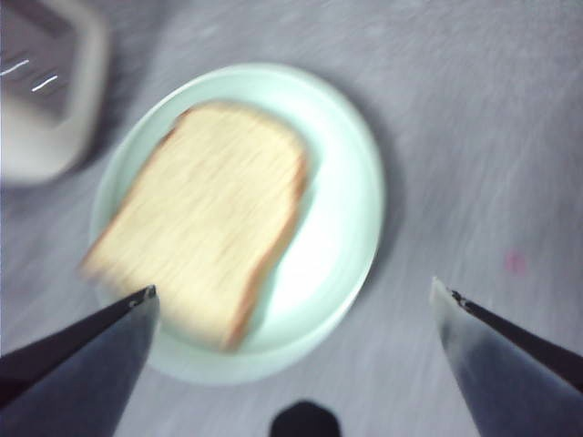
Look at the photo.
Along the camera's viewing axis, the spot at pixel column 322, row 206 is 10.2 inches out.
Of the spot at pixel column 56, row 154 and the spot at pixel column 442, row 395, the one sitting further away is the spot at pixel column 56, row 154.
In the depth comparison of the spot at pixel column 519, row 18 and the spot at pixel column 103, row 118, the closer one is the spot at pixel column 519, row 18.
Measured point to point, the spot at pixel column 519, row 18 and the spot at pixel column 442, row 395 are 8.5 inches apart.
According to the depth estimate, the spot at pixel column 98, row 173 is 13.0 inches from the camera.
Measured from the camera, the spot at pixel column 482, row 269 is 8.7 inches away.
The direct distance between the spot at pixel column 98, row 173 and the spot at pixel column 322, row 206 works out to 7.5 inches.
